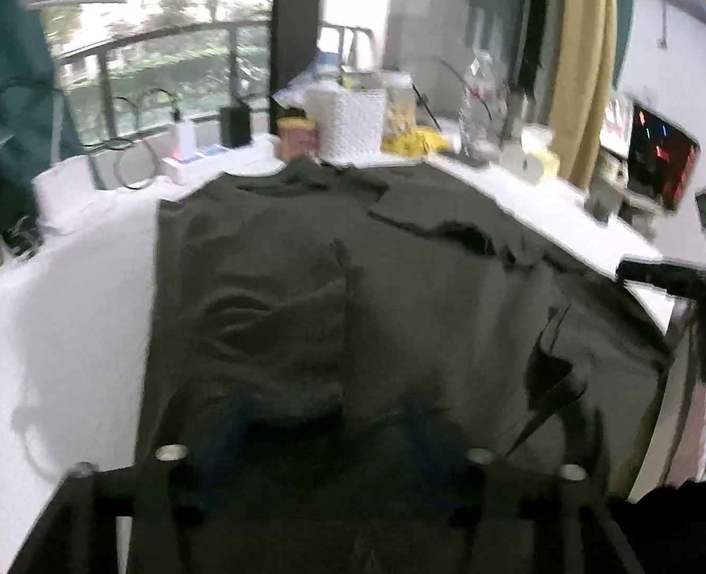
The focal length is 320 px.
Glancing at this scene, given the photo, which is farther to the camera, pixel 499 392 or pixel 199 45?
pixel 199 45

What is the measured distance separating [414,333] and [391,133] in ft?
1.278

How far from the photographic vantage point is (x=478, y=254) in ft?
0.969

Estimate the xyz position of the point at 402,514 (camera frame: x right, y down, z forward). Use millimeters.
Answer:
(25, 104, 121)

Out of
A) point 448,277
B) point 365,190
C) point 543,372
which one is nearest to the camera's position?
point 543,372

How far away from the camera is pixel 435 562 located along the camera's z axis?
10.2 centimetres

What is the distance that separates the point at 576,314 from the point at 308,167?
1.071 ft

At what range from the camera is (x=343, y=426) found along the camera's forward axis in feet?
0.508

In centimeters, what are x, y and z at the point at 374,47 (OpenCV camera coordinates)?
(18.7, -168.4, 180.2)

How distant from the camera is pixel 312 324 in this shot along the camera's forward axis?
198mm

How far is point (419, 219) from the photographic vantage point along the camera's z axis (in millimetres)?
323

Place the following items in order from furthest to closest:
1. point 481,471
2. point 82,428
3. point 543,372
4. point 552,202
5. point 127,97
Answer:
point 127,97, point 552,202, point 543,372, point 82,428, point 481,471

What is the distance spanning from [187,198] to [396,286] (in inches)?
10.32

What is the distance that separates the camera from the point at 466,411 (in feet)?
0.550

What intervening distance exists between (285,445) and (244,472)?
25mm

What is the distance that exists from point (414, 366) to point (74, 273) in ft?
1.006

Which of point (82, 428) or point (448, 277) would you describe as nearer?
point (82, 428)

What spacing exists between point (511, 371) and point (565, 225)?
329 mm

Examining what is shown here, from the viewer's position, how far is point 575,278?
0.287 m

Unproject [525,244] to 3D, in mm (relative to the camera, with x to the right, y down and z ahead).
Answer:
(183, -47, 307)

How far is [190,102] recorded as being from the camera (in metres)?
1.547

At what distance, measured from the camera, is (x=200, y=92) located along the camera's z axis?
1.545m

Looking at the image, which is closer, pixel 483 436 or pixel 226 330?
pixel 483 436
